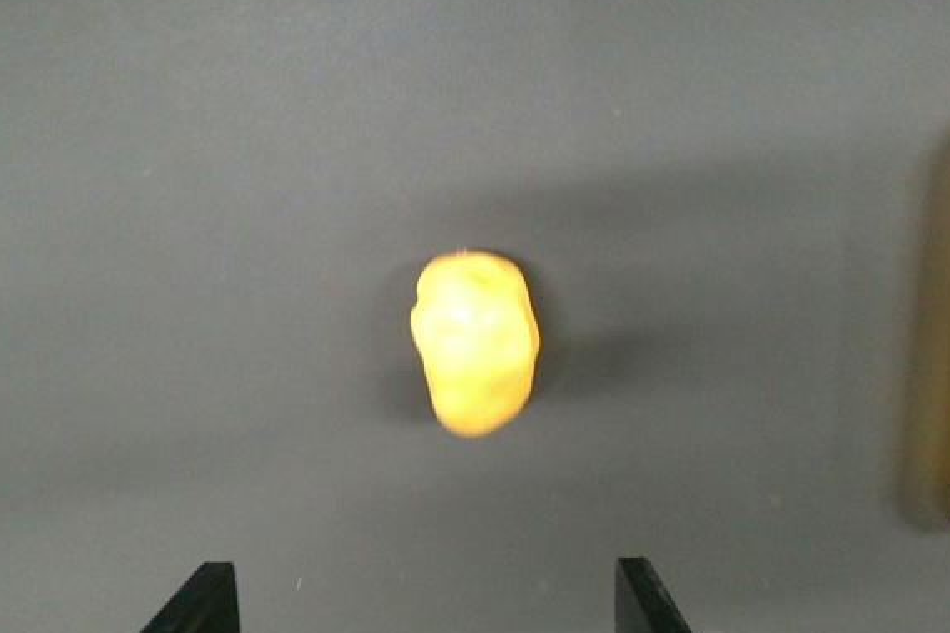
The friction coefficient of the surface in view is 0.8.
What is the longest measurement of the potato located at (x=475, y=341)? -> 0.090 m
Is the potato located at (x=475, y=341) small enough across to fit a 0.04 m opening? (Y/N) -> N
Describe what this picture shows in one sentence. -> A lumpy yellow object lies on a plain grey surface, with two dark gripper tips at the bottom edge and a blurry brownish object at the right edge.
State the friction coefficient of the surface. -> It is 0.8.
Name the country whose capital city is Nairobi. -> Kenya
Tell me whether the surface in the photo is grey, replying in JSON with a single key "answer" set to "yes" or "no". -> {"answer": "yes"}
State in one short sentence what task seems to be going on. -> A gripper seems to be positioned to pick up an object from the surface.
